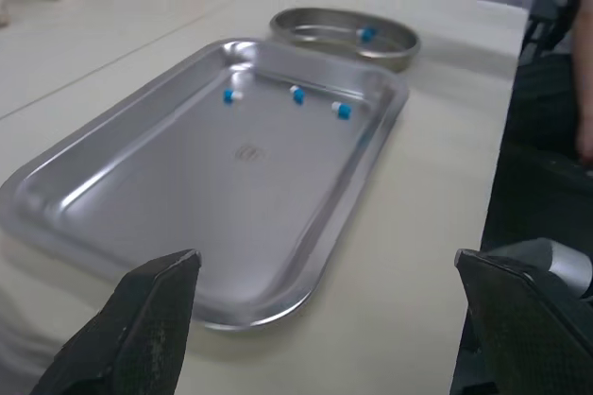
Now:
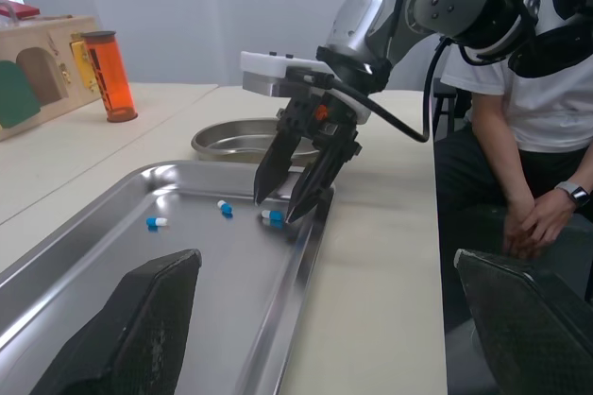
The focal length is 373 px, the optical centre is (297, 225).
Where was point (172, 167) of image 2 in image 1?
[251, 45]
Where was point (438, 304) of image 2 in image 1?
[486, 219]
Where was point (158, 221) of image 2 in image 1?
[234, 95]
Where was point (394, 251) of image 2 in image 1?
[454, 165]
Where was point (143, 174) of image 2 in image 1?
[223, 47]
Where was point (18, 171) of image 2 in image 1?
[98, 27]
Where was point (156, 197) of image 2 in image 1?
[232, 72]
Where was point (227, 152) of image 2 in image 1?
[305, 39]
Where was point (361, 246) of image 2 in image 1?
[423, 154]
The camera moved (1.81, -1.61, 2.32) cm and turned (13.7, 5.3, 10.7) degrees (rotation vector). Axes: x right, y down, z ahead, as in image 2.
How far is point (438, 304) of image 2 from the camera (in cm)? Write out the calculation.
Same point in image 1: (486, 219)
Lens distortion: small
Without the rotation = (486, 219) rotated by (-13.7, -5.3, -10.7) degrees = (451, 276)
Parallax in y = 276 - 304 = -28 px
Pixels from centre = 276 - 225 = 51 px
Depth = (focal length * move down - pixels from centre * move ahead) / parallax = (373 * (-1.61) - 51 * 2.32) / (-28) = (-600.53 - 118.32) / (-28) = -718.85 / (-28) = 25.7 cm
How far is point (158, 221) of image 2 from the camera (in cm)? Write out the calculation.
Same point in image 1: (234, 95)
Lens distortion: small
Without the rotation = (234, 95) rotated by (-13.7, -5.3, -10.7) degrees = (187, 203)
Parallax in x = 187 - 158 = 29 px
Pixels from centre = 187 - 297 = -110 px
Depth = (focal length * move right - pixels from centre * move ahead) / parallax = (373 * 1.81 - (-110) * 2.32) / 29 = (675.13 - (-255.2)) / 29 = 930.33 / 29 = 32.1 cm
